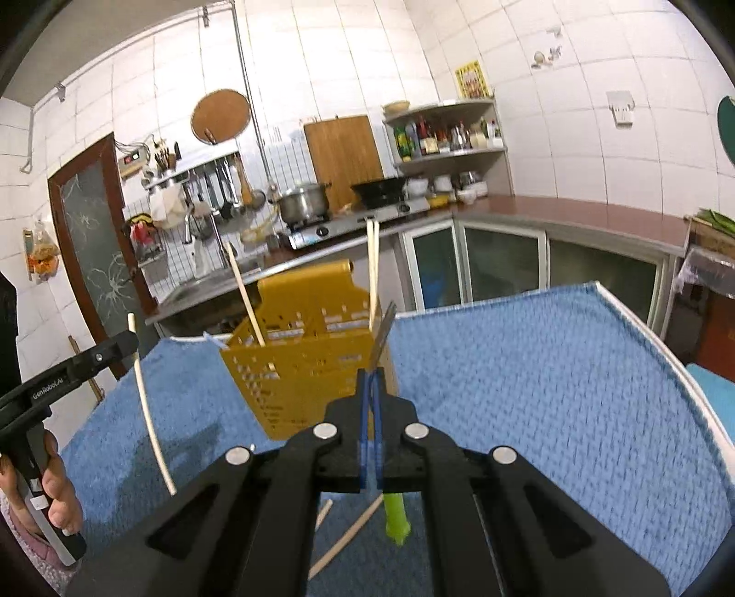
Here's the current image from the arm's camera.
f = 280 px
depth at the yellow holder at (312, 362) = 0.233 meters
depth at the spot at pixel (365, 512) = 0.191 meters
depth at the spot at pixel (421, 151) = 1.590 meters
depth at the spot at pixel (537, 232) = 0.907 meters
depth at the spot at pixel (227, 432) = 0.309 meters
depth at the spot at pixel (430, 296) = 1.459 meters
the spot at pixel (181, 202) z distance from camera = 1.202 meters
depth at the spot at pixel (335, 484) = 0.065 meters
